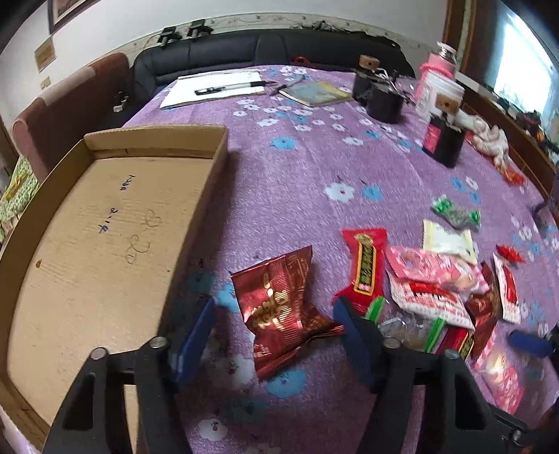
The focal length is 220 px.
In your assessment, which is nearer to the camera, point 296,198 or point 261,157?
point 296,198

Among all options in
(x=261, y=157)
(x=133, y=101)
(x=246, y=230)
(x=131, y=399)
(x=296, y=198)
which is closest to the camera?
(x=131, y=399)

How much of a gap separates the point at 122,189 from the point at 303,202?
0.17 metres

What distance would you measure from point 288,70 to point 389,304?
51.5cm

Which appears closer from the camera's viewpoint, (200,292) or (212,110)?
(200,292)

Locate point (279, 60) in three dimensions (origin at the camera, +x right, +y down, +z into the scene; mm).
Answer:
(6, -948, 994)

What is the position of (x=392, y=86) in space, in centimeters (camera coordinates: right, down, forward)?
(18.0, -22.6, 26.6)

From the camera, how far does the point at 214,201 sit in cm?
17.4

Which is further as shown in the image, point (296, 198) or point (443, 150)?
point (443, 150)

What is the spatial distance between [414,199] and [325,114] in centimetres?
18.1

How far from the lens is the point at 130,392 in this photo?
8.0cm

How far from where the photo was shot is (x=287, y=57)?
99.7cm

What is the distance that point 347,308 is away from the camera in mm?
99

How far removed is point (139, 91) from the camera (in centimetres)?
98.7

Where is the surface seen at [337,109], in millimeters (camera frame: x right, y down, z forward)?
(91, -186, 305)

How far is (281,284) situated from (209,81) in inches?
17.80

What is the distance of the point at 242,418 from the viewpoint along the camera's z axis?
0.277ft

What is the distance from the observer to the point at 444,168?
0.740 ft

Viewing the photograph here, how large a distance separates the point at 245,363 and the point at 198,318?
0.138 feet

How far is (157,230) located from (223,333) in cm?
9.2

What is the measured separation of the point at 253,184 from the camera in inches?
7.38

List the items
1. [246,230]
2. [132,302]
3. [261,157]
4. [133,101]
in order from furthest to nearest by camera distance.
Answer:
[133,101] → [261,157] → [246,230] → [132,302]

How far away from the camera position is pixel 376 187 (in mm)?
192
